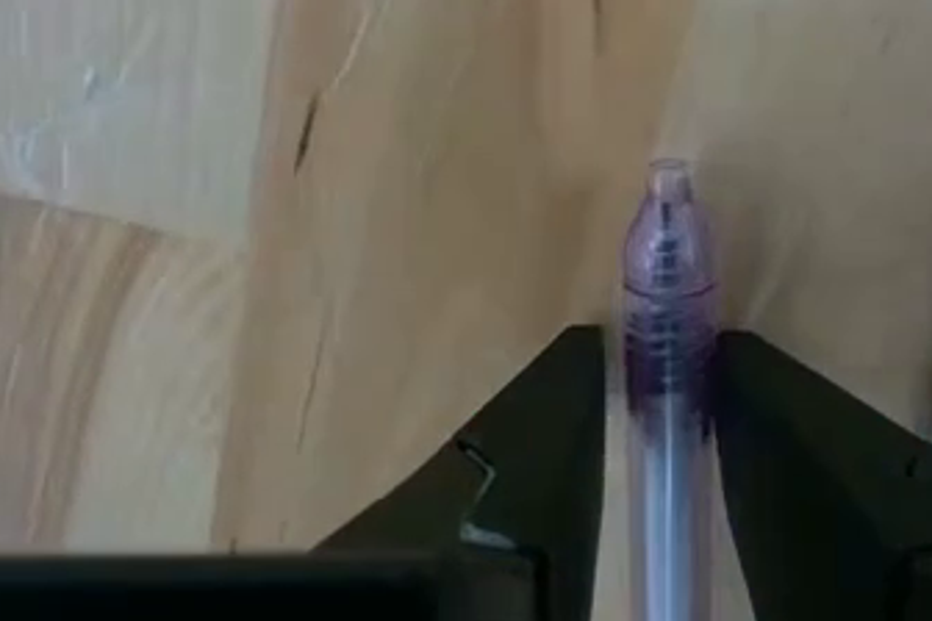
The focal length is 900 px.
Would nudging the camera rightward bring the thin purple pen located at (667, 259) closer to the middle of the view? yes
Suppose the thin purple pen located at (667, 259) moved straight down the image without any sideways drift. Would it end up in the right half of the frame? yes
